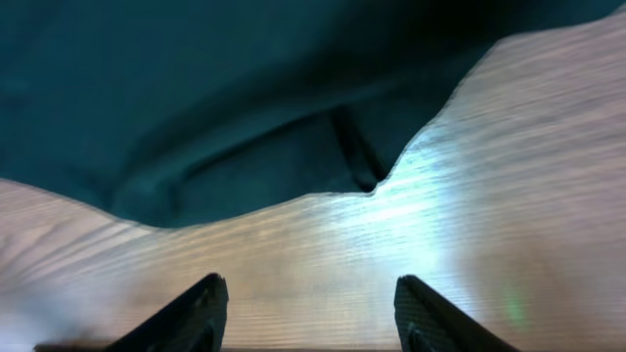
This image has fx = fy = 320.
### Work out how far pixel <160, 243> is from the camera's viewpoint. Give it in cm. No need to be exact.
Pixel <160, 243> has a depth from the camera of 25 centimeters.

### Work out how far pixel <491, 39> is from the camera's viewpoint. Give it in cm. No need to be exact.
Pixel <491, 39> has a depth from the camera of 12 centimeters.

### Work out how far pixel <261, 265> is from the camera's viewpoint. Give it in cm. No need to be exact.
Pixel <261, 265> has a depth from the camera of 24 centimeters.

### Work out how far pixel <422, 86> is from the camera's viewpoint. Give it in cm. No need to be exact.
Pixel <422, 86> has a depth from the camera of 13 centimeters.

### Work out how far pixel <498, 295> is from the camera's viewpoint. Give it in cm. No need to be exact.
Pixel <498, 295> has a depth from the camera of 20 centimeters.

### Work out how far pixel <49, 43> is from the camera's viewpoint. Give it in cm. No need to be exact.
Pixel <49, 43> has a depth from the camera of 16 centimeters.

